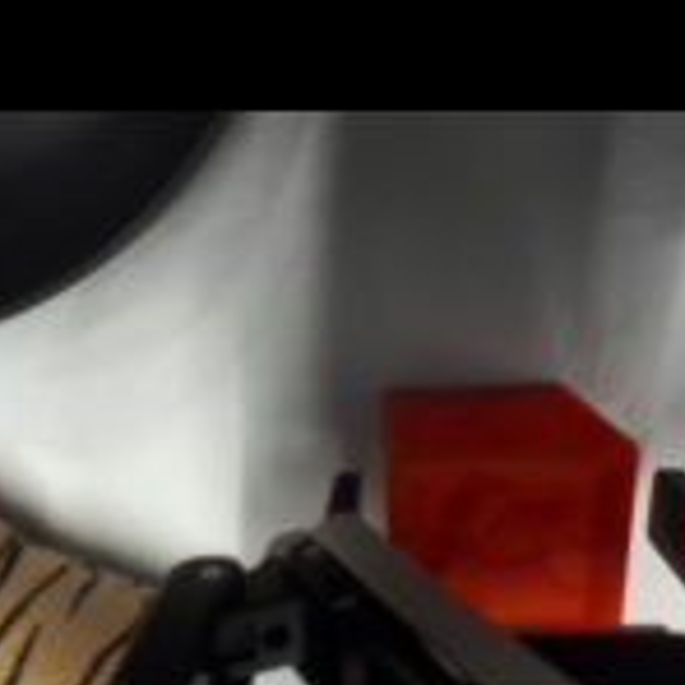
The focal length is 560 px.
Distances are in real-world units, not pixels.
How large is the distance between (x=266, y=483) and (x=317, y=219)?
8.1cm

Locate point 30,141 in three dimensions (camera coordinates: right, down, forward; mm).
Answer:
(-78, -50, 158)

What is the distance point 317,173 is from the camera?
0.16 m

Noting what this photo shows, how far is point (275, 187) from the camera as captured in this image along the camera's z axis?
15.9 centimetres

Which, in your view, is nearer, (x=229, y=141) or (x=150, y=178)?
(x=150, y=178)

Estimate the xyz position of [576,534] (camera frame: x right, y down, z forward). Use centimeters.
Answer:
(5.5, 4.5, 12.2)

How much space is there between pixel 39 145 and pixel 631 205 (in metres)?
0.16

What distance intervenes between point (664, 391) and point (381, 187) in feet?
0.34

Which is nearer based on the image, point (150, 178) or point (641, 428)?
point (150, 178)

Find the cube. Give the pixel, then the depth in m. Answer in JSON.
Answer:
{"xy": [511, 502], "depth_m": 0.119}

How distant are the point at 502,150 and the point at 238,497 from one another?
0.419 feet

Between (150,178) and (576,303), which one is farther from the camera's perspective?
(576,303)

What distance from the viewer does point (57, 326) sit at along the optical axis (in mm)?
169

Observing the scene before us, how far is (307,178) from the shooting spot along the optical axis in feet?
0.52

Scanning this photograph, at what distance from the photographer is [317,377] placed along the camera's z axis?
168mm

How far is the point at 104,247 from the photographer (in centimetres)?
10.1

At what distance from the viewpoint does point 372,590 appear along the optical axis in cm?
8.5

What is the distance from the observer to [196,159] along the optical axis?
0.09m

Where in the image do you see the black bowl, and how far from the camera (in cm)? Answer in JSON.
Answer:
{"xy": [2, 210], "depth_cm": 15.0}
